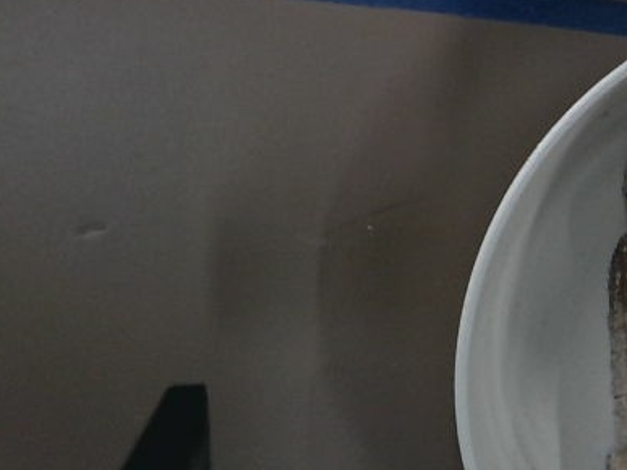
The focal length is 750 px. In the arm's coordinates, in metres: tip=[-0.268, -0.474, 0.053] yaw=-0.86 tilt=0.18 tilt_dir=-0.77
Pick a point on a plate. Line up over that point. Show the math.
Plate: pixel (532, 363)
Going straight down, the gripper lands at: (380, 316)
Offset right in the picture ≈ 0.043 m
Offset up in the picture ≈ -0.015 m
Picture right, in the arm's axes = (cos(yaw), sin(yaw)) = (cos(-0.86), sin(-0.86)) = (0.652, -0.758)
Picture up, in the arm's axes = (-sin(yaw), cos(yaw)) = (0.758, 0.652)
Move = offset right * picture right + offset up * picture up = 0.043 * (0.652, -0.758) + (-0.015) * (0.758, 0.652) = (0.017, -0.042) m
Goal = tip + move = (-0.268, -0.474) + (0.017, -0.042) = (-0.251, -0.516) m
Length of the move = sqrt(0.017^2 + (-0.042)^2) = 0.045 m
Lined up before moving (within 0.02 m)? 0.045 >= 0.02, so no
